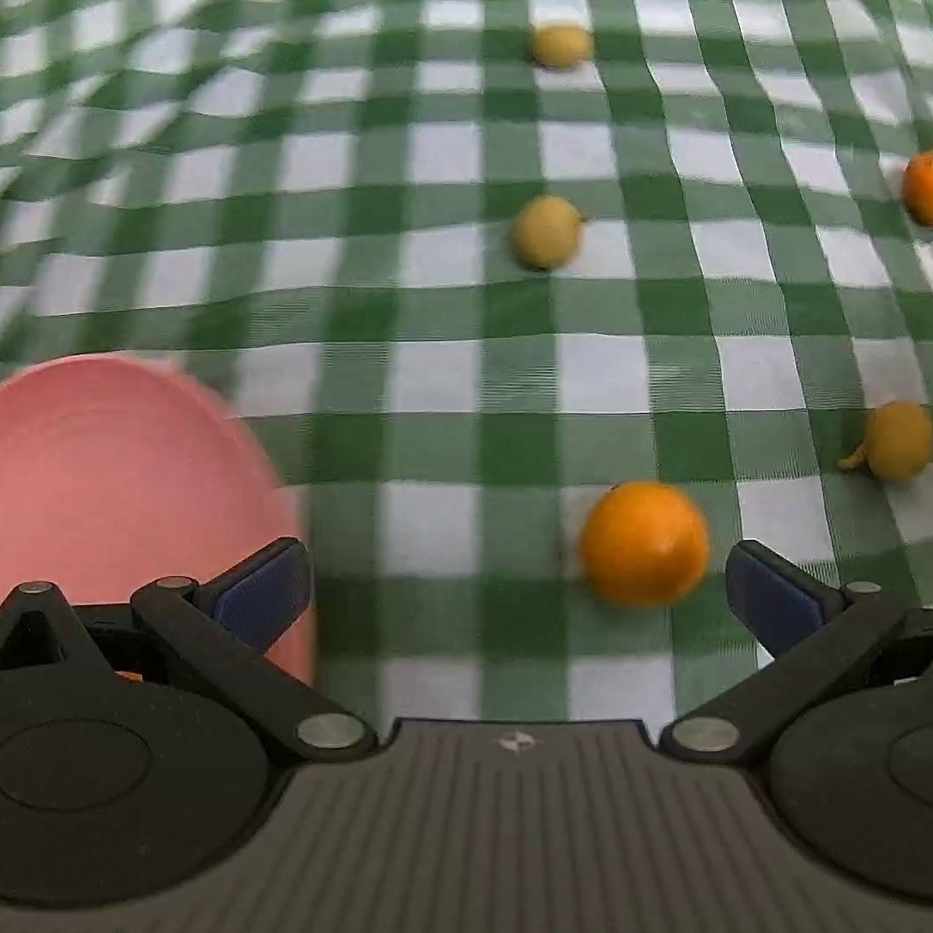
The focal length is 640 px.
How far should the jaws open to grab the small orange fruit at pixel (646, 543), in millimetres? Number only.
39
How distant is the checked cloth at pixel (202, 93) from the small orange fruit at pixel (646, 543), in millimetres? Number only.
320
